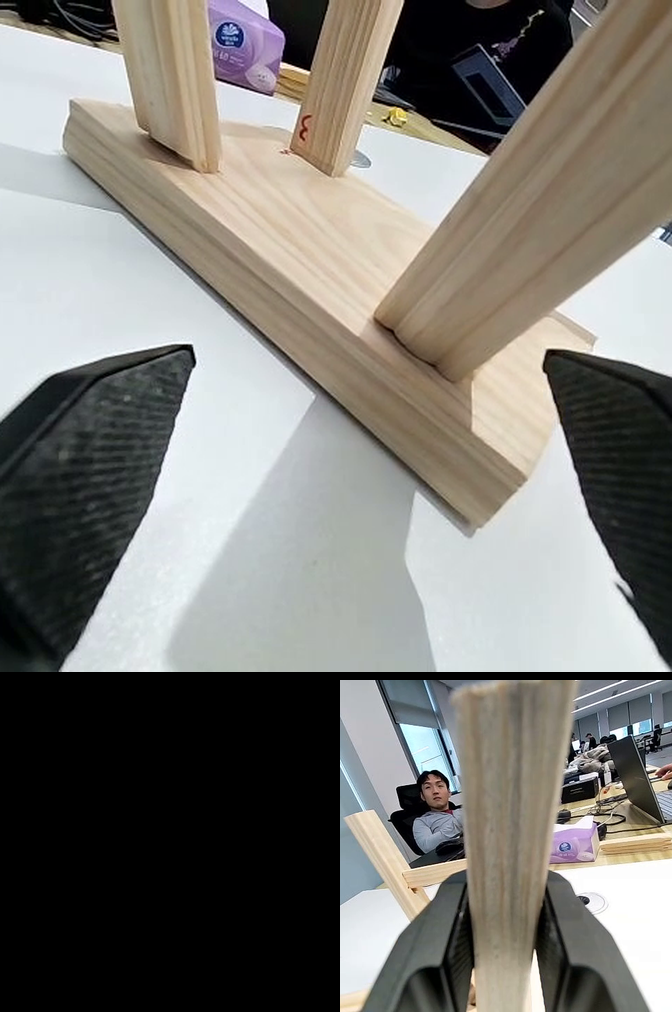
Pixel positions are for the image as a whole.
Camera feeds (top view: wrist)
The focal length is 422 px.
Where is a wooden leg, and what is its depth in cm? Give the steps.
Pixel: (344, 68)
Endpoints: (311, 69), (374, 90)
Size in pixels = sqrt((374 - 311)**2 + (90 - 69)**2) = 66 px
True size ~ 3.8 cm
Distance = focal length * true size / size in pixels = 422 * 3.8 / 66 = 24.3 cm
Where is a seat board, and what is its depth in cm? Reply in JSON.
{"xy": [280, 246], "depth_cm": 16.5}
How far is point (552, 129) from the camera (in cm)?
9.6
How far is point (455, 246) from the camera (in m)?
0.121
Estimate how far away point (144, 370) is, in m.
0.078
